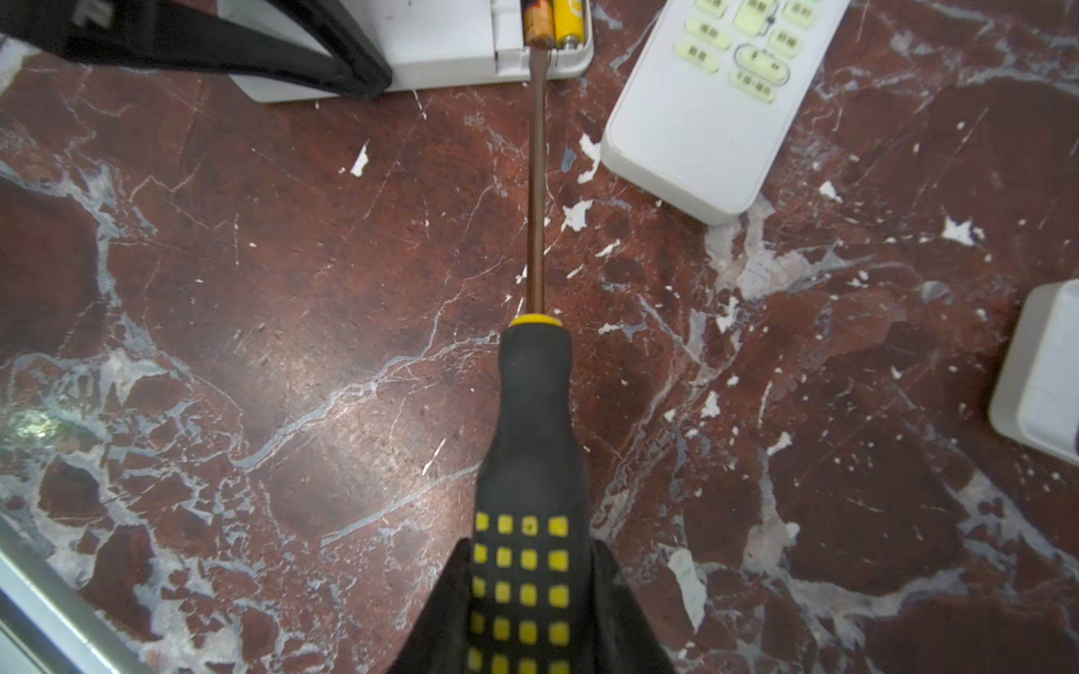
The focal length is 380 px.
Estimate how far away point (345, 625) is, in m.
0.14
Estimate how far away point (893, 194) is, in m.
0.14
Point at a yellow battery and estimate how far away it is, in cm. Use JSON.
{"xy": [563, 40], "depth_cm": 13.1}
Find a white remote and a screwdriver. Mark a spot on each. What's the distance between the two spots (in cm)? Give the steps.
White remote: at (725, 71), depth ≈ 12.6 cm
Screwdriver: at (530, 567), depth ≈ 6.7 cm
Difference across the image ≈ 13.8 cm
Depth difference = 12.6 − 6.7 = 5.9 cm
Straight-line distance = √(difference across the image² + depth difference²) = √(13.8² + 5.9²) = 15.0 cm
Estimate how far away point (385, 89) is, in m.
0.14
